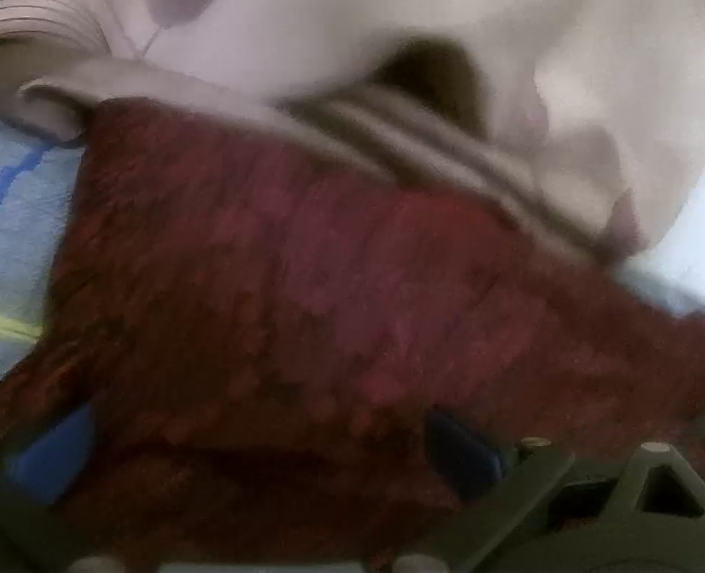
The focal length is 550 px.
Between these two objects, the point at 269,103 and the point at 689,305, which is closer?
the point at 269,103

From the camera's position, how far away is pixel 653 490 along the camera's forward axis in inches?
3.43

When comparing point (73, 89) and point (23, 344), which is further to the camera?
point (73, 89)

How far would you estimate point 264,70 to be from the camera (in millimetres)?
300

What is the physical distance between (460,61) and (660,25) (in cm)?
20.5

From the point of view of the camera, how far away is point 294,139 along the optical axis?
1.002 feet

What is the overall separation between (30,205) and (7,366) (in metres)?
0.088

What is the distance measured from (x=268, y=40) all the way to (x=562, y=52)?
198mm

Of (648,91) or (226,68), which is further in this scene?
(648,91)

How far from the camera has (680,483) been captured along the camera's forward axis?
0.082 metres

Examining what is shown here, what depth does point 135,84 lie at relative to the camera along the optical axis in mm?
267

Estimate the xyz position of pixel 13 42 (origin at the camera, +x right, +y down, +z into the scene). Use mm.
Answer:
(-185, -139, 243)

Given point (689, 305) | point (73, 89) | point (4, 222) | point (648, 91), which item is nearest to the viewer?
point (4, 222)

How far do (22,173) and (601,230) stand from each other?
357 mm

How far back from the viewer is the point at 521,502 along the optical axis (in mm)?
81

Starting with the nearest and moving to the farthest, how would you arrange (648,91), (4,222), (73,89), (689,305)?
(4,222), (73,89), (648,91), (689,305)

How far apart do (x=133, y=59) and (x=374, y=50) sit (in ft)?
0.444

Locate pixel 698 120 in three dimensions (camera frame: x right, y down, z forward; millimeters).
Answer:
(287, -129, 366)

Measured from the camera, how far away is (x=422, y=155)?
33.4 cm

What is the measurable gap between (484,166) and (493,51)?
0.087 metres

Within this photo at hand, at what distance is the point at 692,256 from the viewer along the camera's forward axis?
47.3 cm

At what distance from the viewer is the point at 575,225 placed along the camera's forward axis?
1.186 feet

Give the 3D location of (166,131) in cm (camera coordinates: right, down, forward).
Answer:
(-7.4, -6.3, 20.6)
